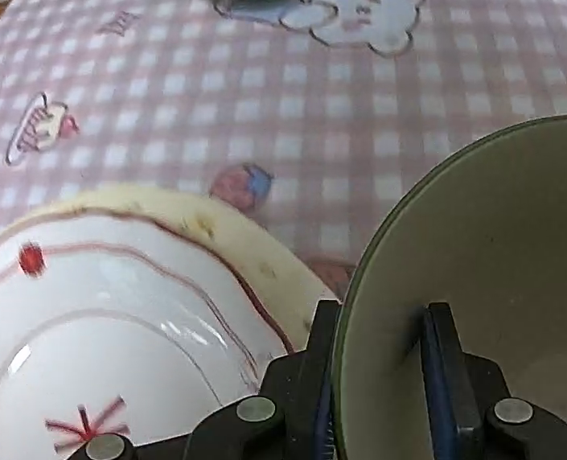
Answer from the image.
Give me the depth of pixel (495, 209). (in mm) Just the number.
110

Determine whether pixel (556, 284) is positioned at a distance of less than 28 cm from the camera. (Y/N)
Y

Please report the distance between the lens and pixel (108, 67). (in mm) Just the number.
293

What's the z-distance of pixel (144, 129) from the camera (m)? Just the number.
0.264

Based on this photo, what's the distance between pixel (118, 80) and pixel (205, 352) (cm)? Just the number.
19.4

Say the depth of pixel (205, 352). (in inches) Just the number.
6.6

